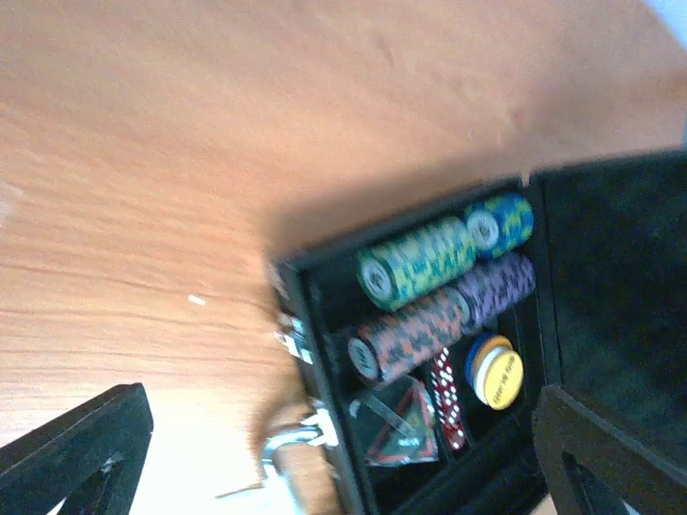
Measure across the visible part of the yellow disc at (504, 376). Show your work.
Actual span ≈ 4.8 cm
Edge pixels: (494, 407), (513, 350)
Span in pixels = √((513 − 494)² + (407 − 350)²) = 60 px
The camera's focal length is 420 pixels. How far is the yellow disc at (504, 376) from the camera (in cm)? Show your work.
Depth = focal length × actual span / span in pixels = 420 × 4.8 / 60 = 33.6 cm
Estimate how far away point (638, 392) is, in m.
0.335
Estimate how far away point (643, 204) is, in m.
0.285
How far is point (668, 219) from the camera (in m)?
0.281
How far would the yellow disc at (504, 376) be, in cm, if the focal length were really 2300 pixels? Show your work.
Depth = focal length × actual span / span in pixels = 2300 × 4.8 / 60 = 184.0 cm
